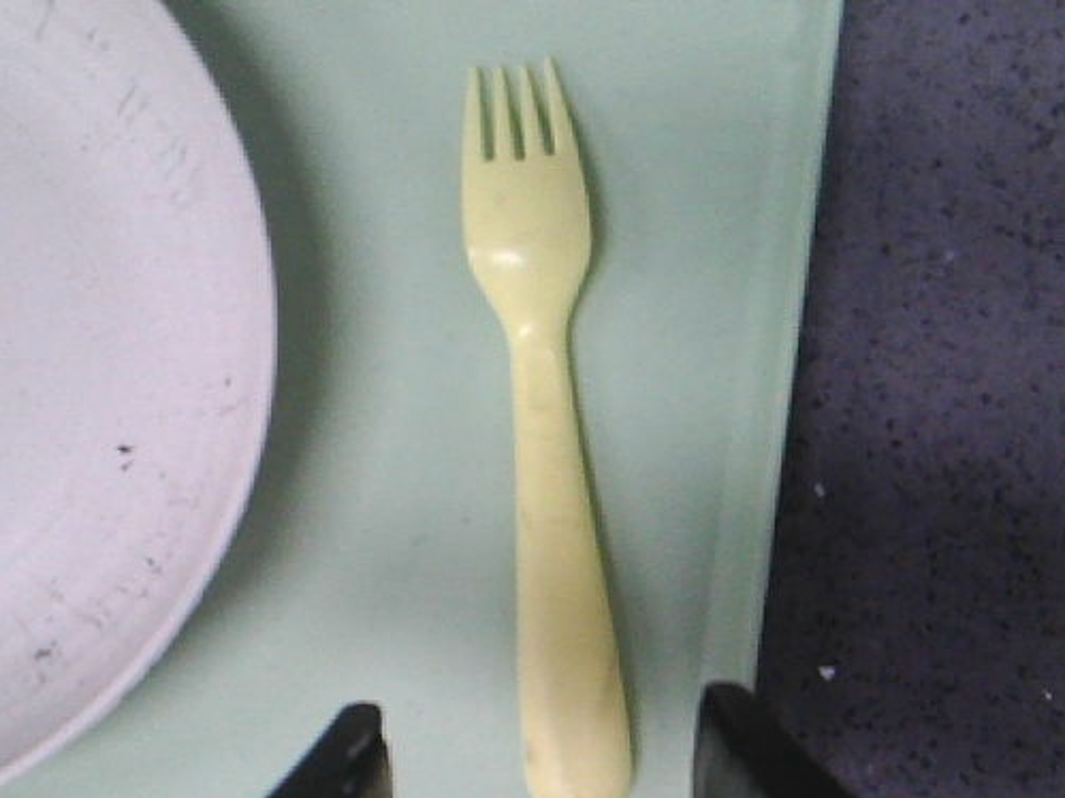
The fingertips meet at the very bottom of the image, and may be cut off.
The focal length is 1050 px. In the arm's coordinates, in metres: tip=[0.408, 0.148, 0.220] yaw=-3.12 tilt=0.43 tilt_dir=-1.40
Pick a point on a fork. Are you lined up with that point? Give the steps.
Fork: pixel (528, 218)
Going straight down, the gripper lands at: (592, 675)
Error right in the picture ≈ -0.011 m
Error up in the picture ≈ 0.094 m
Picture right, in the arm's axes = (cos(yaw), sin(yaw)) = (cos(-3.12), sin(-3.12)) = (-1.000, -0.022)
Picture up, in the arm's axes = (-sin(yaw), cos(yaw)) = (0.022, -1.000)
Move = error right × picture right + error up × picture up = -0.011 × (-1.000, -0.022) + 0.094 × (0.022, -1.000) = (0.013, -0.094) m
Target = tip + move = (0.408, 0.148) + (0.013, -0.094) = (0.421, 0.054) m
Distance to move = √(0.013² + (-0.094)²) = 0.095 m
Lined up (within 0.02 m)? 0.095 ≥ 0.02, so no
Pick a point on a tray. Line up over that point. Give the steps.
Tray: pixel (361, 587)
Going straight down, the gripper lands at: (592, 675)
Error right in the picture ≈ -0.048 m
Error up in the picture ≈ 0.018 m
Picture right, in the arm's axes = (cos(yaw), sin(yaw)) = (cos(-3.12), sin(-3.12)) = (-1.000, -0.022)
Picture up, in the arm's axes = (-sin(yaw), cos(yaw)) = (0.022, -1.000)
Move = error right × picture right + error up × picture up = -0.048 × (-1.000, -0.022) + 0.018 × (0.022, -1.000) = (0.048, -0.017) m
Target = tip + move = (0.408, 0.148) + (0.048, -0.017) = (0.456, 0.131) m
Distance to move = √(0.048² + (-0.017)²) = 0.051 m
Lined up before moving (within 0.02 m)? 0.051 ≥ 0.02, so no
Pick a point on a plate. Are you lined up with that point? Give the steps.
Plate: pixel (67, 286)
Going straight down, the gripper lands at: (592, 675)
Error right in the picture ≈ -0.107 m
Error up in the picture ≈ 0.082 m
Picture right, in the arm's axes = (cos(yaw), sin(yaw)) = (cos(-3.12), sin(-3.12)) = (-1.000, -0.022)
Picture up, in the arm's axes = (-sin(yaw), cos(yaw)) = (0.022, -1.000)
Move = error right × picture right + error up × picture up = -0.107 × (-1.000, -0.022) + 0.082 × (0.022, -1.000) = (0.109, -0.080) m
Target = tip + move = (0.408, 0.148) + (0.109, -0.080) = (0.517, 0.068) m
Distance to move = √(0.109² + (-0.080)²) = 0.135 m
Lined up (within 0.02 m)? 0.135 ≥ 0.02, so no
